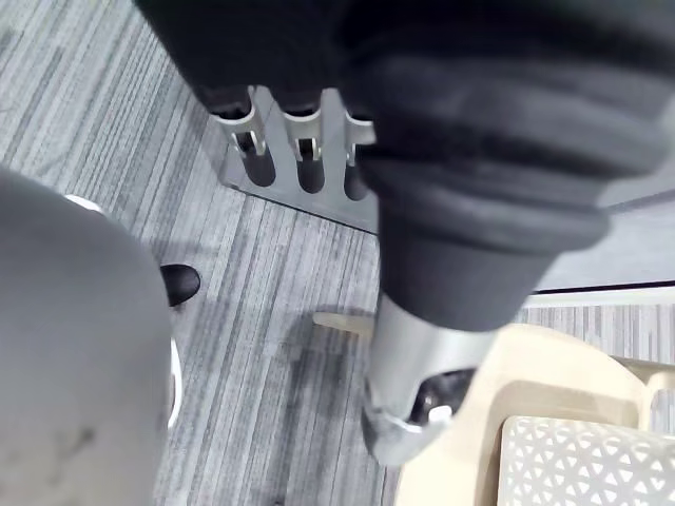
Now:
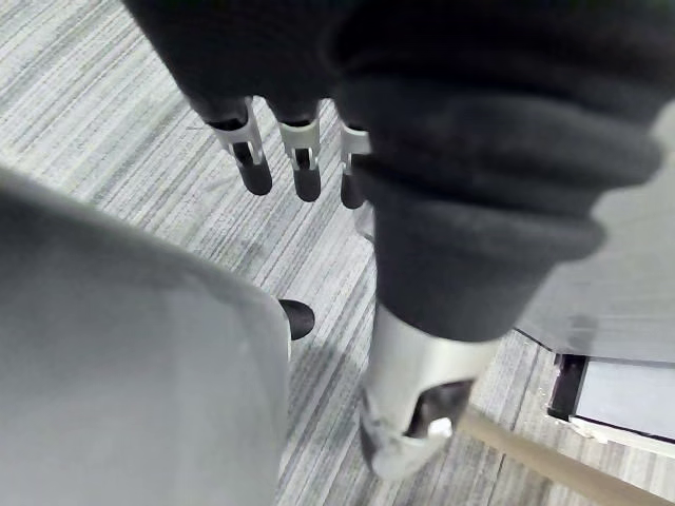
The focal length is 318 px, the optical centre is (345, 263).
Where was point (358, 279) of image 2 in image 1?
[236, 230]
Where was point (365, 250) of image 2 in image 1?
[236, 201]
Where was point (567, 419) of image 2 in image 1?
hidden
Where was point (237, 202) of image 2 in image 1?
[78, 180]
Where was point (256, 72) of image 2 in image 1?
on the gripper
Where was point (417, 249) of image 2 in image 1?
on the gripper
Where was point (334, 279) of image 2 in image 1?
[211, 236]
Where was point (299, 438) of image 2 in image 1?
[215, 384]
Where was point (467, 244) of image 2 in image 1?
on the gripper
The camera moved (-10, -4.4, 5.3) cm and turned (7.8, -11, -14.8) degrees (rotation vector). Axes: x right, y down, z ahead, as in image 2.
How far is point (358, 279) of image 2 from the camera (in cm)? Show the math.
In image 1: (236, 230)
Lens distortion: small
Corrected for the turn = (236, 230) rotated by (-7.8, 11, 14.8) degrees = (307, 256)
Parallax in x = 307 - 358 = -51 px
Pixels from centre = 307 - 345 = -38 px
Depth = (focal length * move right - pixels from centre * move ahead) / parallax = (318 * (-10) - (-38) * 5.3) / (-51) = (-3180 - (-201.4)) / (-51) = -2978.6 / (-51) = 58.4 cm
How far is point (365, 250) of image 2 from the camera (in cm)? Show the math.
In image 1: (236, 201)
Lens distortion: small
Corrected for the turn = (236, 201) rotated by (-7.8, 11, 14.8) degrees = (314, 230)
Parallax in x = 314 - 365 = -51 px
Pixels from centre = 314 - 345 = -31 px
Depth = (focal length * move right - pixels from centre * move ahead) / parallax = (318 * (-10) - (-31) * 5.3) / (-51) = (-3180 - (-164.3)) / (-51) = -3015.7 / (-51) = 59.1 cm
